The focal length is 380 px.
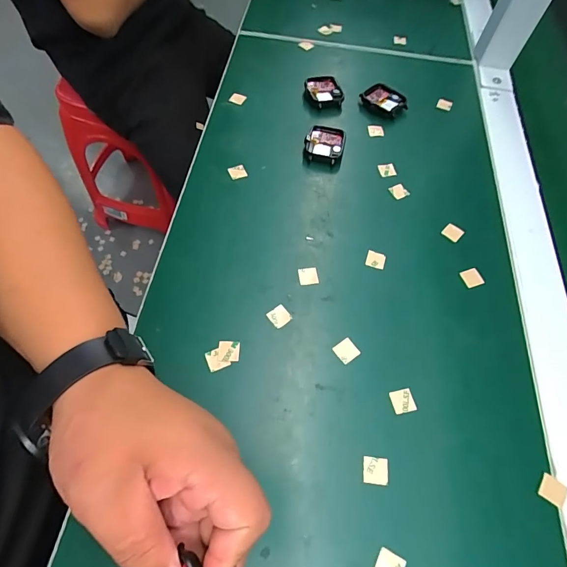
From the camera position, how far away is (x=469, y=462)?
0.248 m

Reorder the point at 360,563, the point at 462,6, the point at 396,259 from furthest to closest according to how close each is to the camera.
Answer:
the point at 462,6 > the point at 396,259 > the point at 360,563

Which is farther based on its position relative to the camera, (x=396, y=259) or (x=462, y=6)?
(x=462, y=6)

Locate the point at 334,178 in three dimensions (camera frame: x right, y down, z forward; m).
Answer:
(0.050, -0.103, 0.367)

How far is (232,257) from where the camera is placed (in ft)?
1.028

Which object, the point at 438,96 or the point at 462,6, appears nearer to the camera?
the point at 438,96

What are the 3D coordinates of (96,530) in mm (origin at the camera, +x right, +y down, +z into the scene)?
(-82, 108, 164)

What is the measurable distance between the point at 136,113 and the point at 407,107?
542 mm

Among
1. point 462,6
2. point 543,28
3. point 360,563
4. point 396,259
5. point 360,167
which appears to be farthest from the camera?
point 462,6

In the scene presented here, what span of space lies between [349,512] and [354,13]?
0.628 meters

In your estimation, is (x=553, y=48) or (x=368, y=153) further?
(x=553, y=48)

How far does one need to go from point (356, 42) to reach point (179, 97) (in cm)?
38.3

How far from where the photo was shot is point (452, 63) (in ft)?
1.548

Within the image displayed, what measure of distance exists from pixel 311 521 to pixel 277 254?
193 millimetres

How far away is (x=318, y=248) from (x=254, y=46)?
1.041 ft

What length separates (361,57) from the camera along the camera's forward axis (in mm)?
461

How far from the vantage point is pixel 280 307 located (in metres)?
0.294

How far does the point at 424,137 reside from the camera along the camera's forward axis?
16.22 inches

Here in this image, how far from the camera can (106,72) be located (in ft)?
2.202

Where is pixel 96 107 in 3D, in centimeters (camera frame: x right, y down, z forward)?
(-37.0, -34.9, 74.3)

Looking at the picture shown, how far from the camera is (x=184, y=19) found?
782 millimetres

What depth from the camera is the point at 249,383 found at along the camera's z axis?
0.268m

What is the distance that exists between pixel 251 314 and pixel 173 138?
1.974ft
